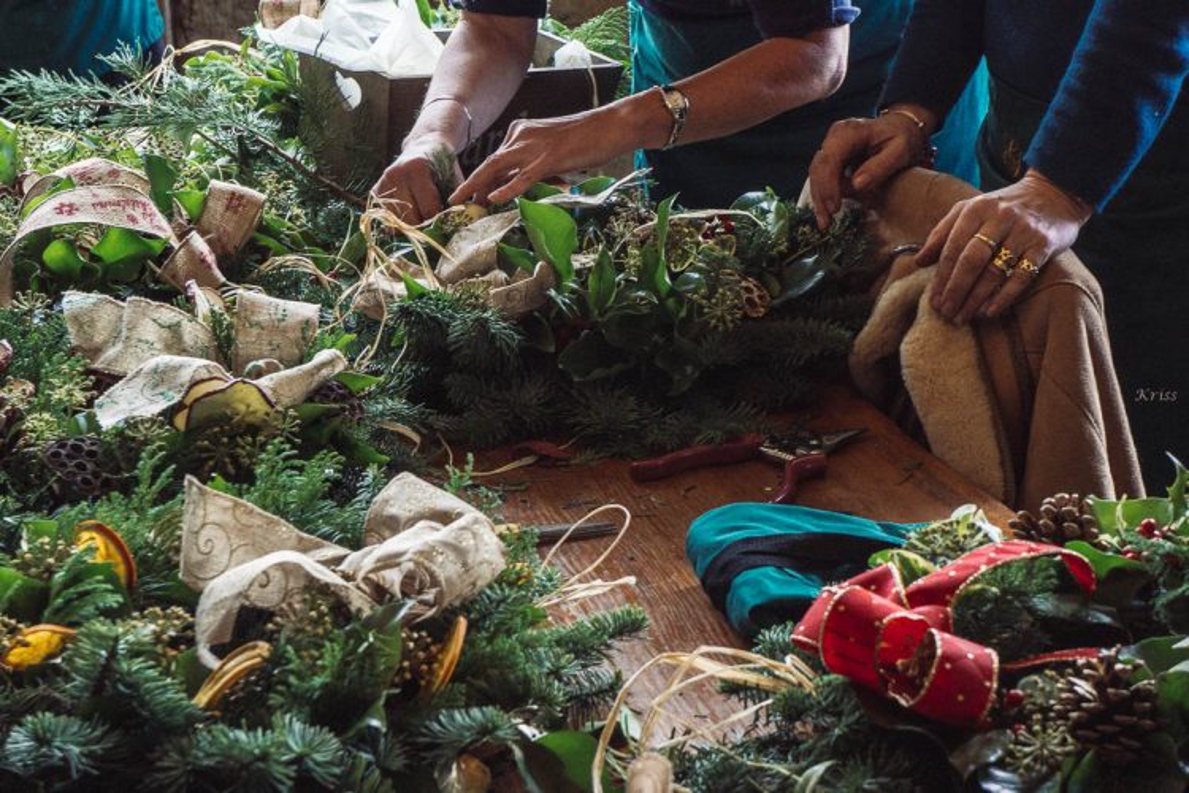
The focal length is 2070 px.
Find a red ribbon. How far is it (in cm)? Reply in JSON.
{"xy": [918, 633], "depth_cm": 123.7}
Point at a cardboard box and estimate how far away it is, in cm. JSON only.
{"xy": [405, 97], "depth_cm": 239.9}
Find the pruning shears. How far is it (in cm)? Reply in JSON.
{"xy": [752, 448], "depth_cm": 178.1}
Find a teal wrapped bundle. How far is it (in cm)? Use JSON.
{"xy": [780, 557], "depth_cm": 148.9}
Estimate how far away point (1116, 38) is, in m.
1.884
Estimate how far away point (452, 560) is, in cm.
127.2
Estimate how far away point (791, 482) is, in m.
1.713
